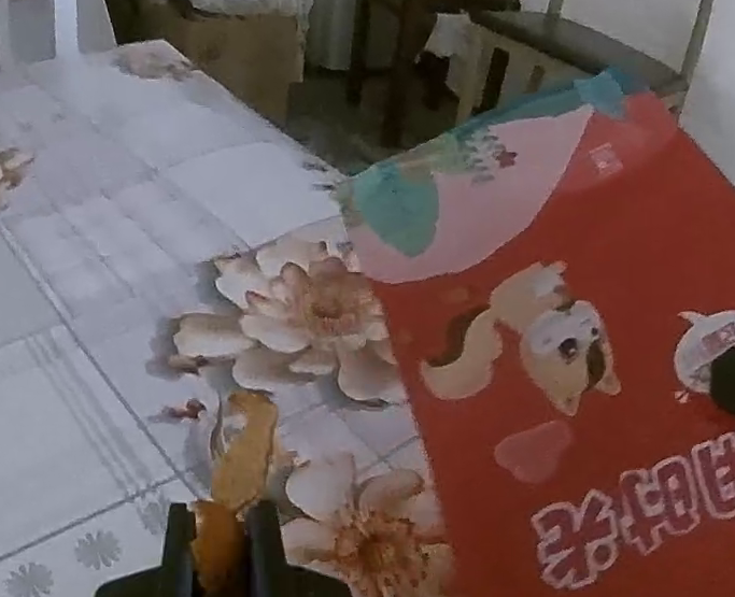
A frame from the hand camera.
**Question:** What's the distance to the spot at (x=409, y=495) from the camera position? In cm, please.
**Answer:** 22.5

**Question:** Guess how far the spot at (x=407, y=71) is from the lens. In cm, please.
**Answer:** 151.2

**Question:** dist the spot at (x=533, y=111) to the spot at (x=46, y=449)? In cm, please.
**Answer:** 22.3

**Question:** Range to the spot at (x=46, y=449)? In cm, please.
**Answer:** 20.7

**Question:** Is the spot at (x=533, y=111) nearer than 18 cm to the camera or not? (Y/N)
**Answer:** N.

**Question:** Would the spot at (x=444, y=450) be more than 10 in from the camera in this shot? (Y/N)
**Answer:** N.

